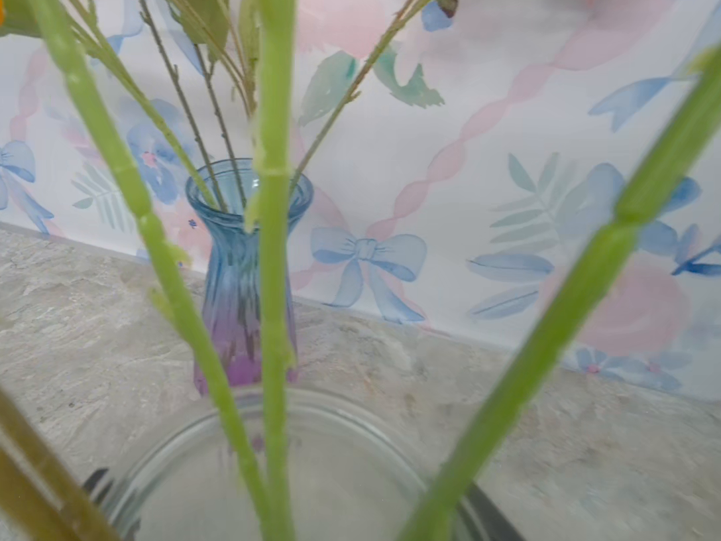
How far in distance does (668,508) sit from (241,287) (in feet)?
1.356

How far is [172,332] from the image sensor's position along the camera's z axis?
502 mm

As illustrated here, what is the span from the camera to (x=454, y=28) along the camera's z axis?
440 millimetres

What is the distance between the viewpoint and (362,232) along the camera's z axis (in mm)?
562

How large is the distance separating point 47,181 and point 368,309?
1.644 ft

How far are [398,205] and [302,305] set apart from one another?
0.563ft

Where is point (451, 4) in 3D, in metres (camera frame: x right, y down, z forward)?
(0.070, -0.201, 0.367)

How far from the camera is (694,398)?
60.8cm

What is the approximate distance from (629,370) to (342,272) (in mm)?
351

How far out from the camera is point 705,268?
1.730 ft

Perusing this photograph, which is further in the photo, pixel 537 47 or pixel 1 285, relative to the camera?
pixel 1 285

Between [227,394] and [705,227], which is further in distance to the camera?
[705,227]

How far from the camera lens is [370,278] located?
591 mm

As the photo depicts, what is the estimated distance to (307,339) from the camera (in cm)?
53.4

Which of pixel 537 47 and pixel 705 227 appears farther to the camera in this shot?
pixel 705 227

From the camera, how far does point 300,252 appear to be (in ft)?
1.928

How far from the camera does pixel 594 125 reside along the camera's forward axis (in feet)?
1.543

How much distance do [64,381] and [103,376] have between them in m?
0.038

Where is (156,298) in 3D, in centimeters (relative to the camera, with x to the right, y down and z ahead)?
(-25.2, 3.3, 51.5)

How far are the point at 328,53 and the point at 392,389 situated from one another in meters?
0.343

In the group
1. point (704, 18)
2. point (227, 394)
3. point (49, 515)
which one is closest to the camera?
point (49, 515)

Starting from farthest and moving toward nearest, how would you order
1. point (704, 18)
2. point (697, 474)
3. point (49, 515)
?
point (697, 474), point (704, 18), point (49, 515)

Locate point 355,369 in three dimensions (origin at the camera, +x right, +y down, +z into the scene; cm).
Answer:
(-1.1, 10.3, 51.3)
